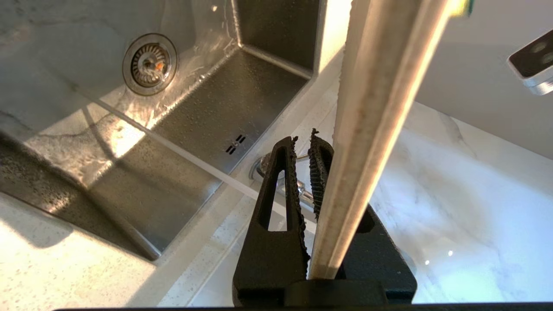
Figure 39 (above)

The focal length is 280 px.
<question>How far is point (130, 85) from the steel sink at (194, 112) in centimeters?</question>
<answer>About 12.0 centimeters, straight-line.</answer>
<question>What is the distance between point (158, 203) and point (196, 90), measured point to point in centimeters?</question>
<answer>Looks like 23.6 centimeters.</answer>
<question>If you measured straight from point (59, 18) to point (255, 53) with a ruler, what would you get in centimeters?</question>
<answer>It's about 36.3 centimeters.</answer>
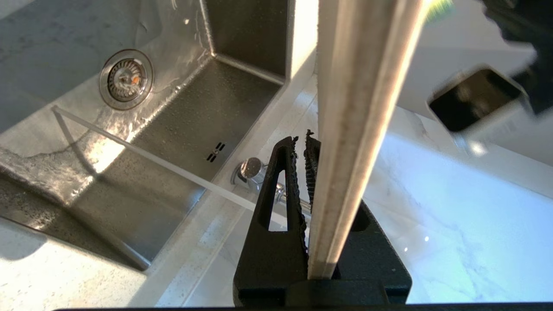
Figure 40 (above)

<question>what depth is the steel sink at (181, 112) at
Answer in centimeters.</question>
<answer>The depth is 56.4 centimeters.</answer>
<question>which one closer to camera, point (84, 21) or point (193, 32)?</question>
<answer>Point (84, 21) is closest.</answer>
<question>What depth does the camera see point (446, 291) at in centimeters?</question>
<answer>Depth: 48.8 centimeters.</answer>
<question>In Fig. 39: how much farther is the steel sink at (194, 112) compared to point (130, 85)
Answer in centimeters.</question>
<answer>It's 8.4 centimeters farther away.</answer>
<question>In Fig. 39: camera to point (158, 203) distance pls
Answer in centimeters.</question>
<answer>The depth is 46.5 centimeters.</answer>
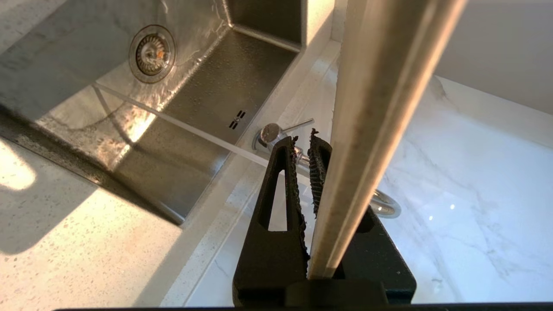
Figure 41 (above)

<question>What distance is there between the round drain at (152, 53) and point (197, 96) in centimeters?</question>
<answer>About 11.6 centimeters.</answer>
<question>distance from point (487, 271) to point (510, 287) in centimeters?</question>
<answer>About 3.9 centimeters apart.</answer>
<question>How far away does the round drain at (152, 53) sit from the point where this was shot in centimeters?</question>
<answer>50.9 centimeters or so.</answer>
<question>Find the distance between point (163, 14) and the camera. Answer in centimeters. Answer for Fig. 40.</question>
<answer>48.5 centimeters, roughly.</answer>
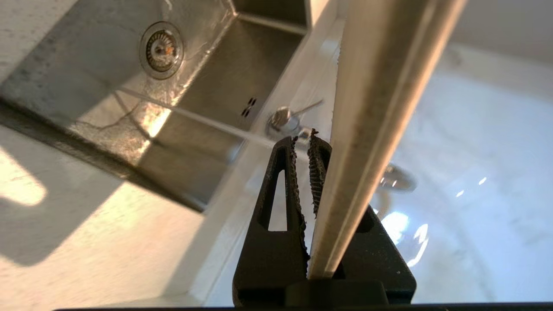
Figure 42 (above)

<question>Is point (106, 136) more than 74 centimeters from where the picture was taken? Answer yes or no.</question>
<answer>No.</answer>
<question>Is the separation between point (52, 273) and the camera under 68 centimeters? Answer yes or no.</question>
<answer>Yes.</answer>
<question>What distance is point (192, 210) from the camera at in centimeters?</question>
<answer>46.9 centimeters, roughly.</answer>
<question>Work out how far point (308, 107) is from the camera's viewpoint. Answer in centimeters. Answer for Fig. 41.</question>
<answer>It's about 66.7 centimeters away.</answer>
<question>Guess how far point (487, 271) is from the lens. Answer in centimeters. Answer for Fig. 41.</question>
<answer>It's 49.2 centimeters away.</answer>
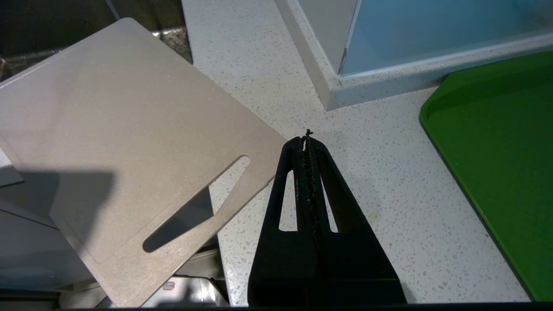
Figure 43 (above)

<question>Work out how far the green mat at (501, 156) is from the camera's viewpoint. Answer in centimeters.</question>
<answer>The green mat at (501, 156) sits about 32.7 centimeters away.</answer>
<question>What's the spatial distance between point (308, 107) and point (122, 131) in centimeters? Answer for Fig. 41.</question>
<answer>Close to 39.8 centimeters.</answer>
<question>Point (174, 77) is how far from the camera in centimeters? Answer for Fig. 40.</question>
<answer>The camera is 56.6 centimeters from point (174, 77).</answer>
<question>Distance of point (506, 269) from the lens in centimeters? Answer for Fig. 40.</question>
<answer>Depth: 50.8 centimeters.</answer>
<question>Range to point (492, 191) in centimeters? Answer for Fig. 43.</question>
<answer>30.6 centimeters.</answer>
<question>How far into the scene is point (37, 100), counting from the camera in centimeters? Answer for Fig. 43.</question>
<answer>Around 36.4 centimeters.</answer>
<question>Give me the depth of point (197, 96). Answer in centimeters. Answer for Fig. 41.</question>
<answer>The depth is 58.7 centimeters.</answer>
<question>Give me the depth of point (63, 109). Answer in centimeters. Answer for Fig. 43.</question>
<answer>Maybe 35.7 centimeters.</answer>
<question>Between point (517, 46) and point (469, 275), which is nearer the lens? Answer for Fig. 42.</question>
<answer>That's point (469, 275).</answer>
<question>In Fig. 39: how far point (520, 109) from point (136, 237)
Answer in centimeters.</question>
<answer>My estimate is 75.2 centimeters.</answer>
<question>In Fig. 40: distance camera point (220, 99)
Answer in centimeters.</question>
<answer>Roughly 58.6 centimeters from the viewpoint.</answer>
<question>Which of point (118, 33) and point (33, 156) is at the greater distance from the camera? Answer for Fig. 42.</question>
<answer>The farther one is point (118, 33).</answer>
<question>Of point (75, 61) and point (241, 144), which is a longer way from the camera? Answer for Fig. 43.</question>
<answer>Point (75, 61) sits farther back.</answer>
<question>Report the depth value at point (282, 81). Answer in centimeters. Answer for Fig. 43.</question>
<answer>Looks like 38.7 centimeters.</answer>
